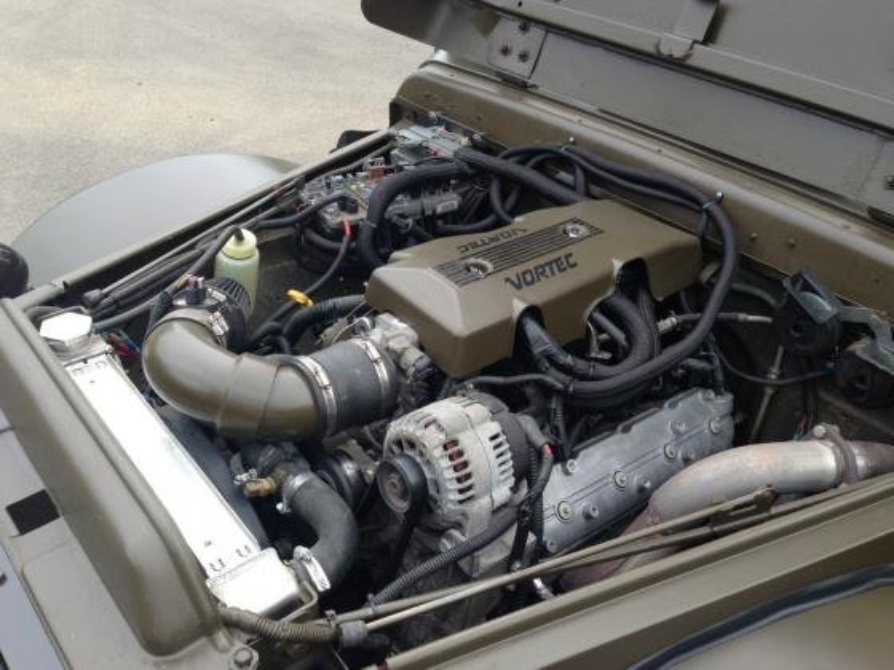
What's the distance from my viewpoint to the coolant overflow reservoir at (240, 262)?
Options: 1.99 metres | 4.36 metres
1.99 metres
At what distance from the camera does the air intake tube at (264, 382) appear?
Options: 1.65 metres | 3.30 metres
1.65 metres
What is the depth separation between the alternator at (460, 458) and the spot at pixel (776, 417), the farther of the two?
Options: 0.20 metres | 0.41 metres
0.41 metres
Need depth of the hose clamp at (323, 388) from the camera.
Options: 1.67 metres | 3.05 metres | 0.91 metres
1.67 metres
